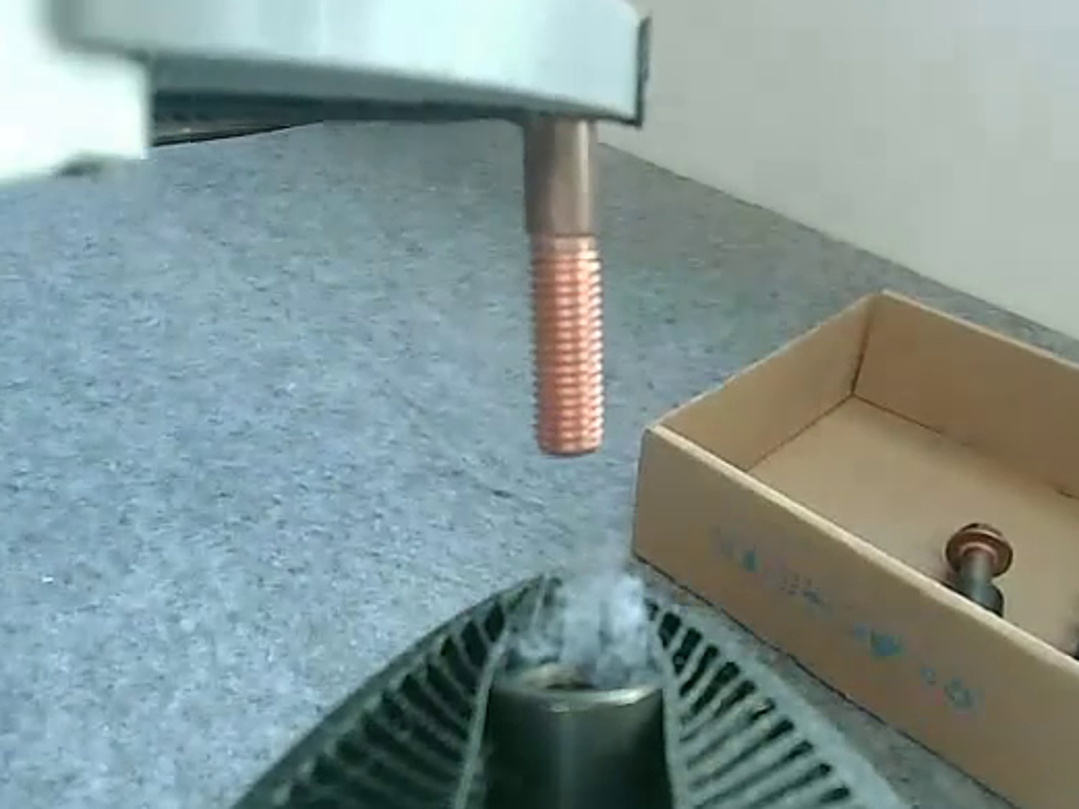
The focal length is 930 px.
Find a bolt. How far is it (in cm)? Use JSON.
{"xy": [978, 553], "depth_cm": 29.7}
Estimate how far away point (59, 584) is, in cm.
27.9
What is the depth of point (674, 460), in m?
0.276
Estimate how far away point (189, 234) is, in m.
0.487
